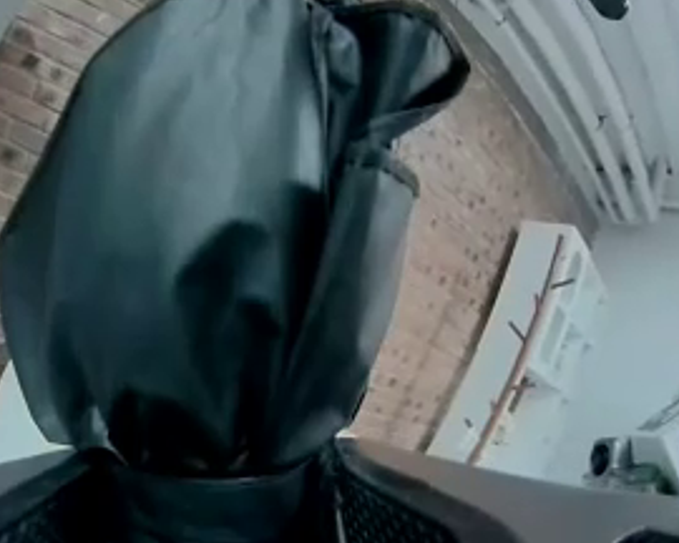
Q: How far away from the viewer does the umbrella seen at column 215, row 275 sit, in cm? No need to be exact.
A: 6 centimeters
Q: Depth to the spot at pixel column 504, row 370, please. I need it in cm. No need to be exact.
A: 171 centimeters
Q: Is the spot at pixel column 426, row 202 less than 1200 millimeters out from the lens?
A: nope
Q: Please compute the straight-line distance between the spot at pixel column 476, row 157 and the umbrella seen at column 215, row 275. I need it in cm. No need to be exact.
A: 180 centimeters
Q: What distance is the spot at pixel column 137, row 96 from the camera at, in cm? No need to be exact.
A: 6 centimeters
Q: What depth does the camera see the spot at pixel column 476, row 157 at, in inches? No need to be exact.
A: 66 inches
